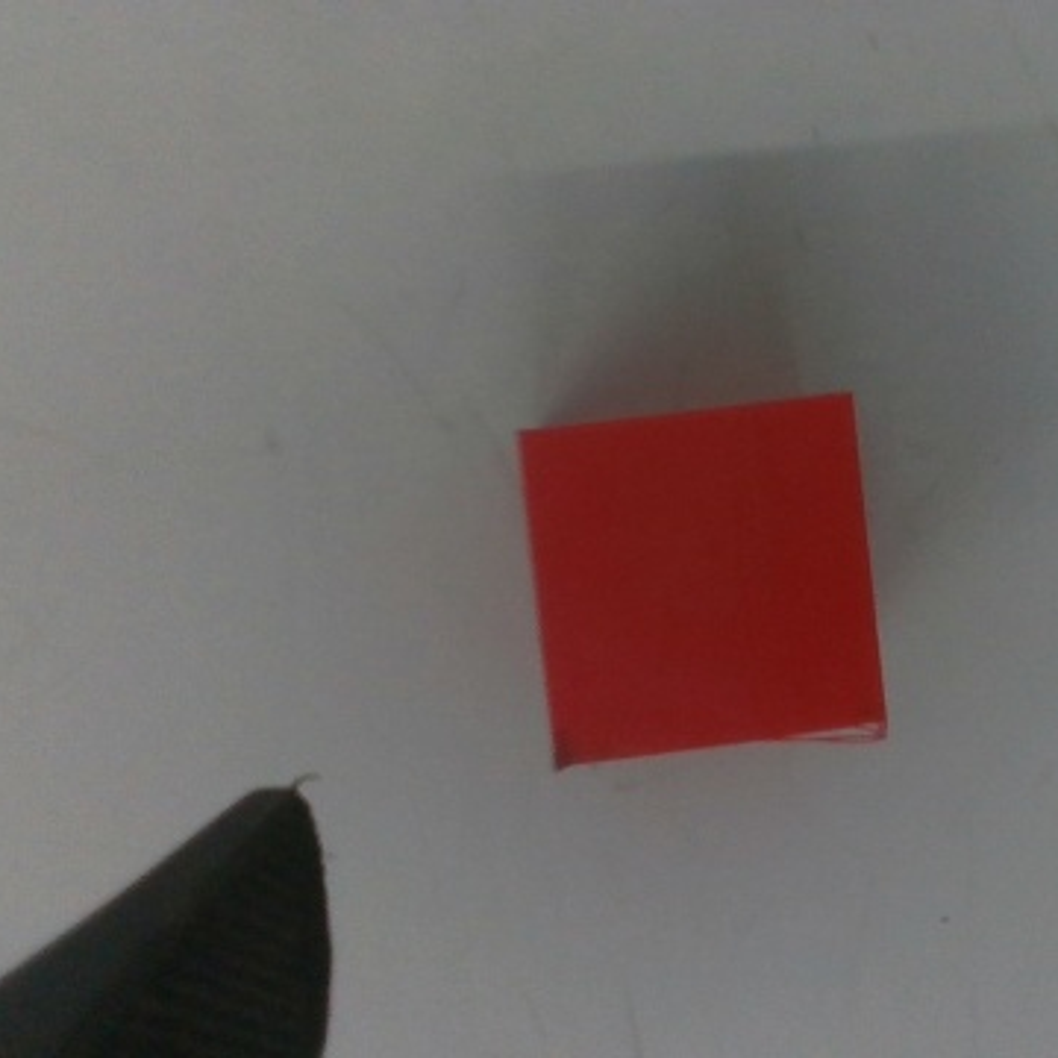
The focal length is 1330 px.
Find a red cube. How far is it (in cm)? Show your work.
Position in the image: (697, 577)
Opposite edges: (536, 599), (872, 564)
Size in pixels = √((872 − 536)² + (599 − 564)²) = 338 px
True size ≈ 4.8 cm
Depth = focal length × true size ÷ size in pixels = 1330 × 4.8 ÷ 338 = 18.9 cm
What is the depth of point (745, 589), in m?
0.19
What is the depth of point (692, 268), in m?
0.23
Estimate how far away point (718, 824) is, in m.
0.24
